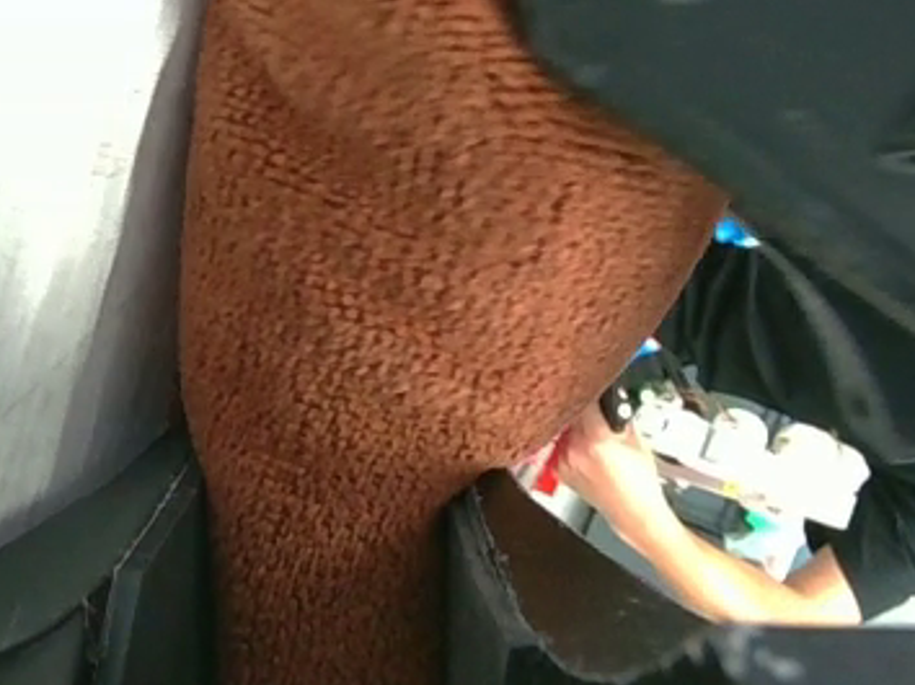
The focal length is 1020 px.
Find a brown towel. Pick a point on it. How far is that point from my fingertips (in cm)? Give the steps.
Where the fingertips would meet: at (332, 428), depth ≈ 14.9 cm
Brown towel: at (432, 249), depth ≈ 10.1 cm
Ahead = object depth − fingertip depth = 10.1 − 14.9 = -4.8 cm
Right of the fingertips ≈ 1.2 cm
Down from the fingertips ≈ -2.3 cm
Distance = √(ahead² + right² + down²) = √((-4.8)² + 1.2² + (-2.3)²) = 5.5 cm
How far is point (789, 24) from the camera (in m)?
0.088
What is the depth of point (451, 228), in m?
0.100
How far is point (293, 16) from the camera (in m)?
0.096
